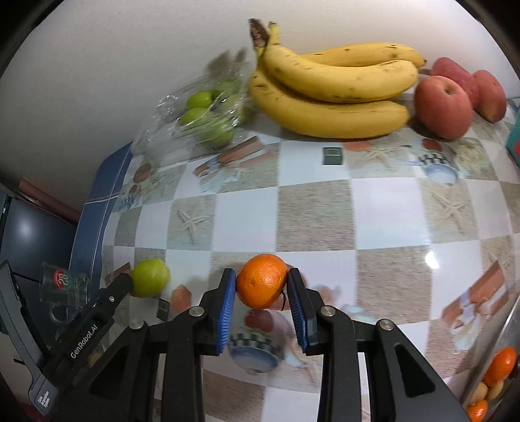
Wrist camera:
Prompt: If the two objects switched spots, which would shift right in the camera's view, the green fruit @ <150, 274> or the orange @ <260, 280>?
Response: the green fruit

Prompt: Which way should the camera turn, left or right, for the green fruit @ <150, 274> to leave the frame before whatever is at the centre of the current view does?
Response: right

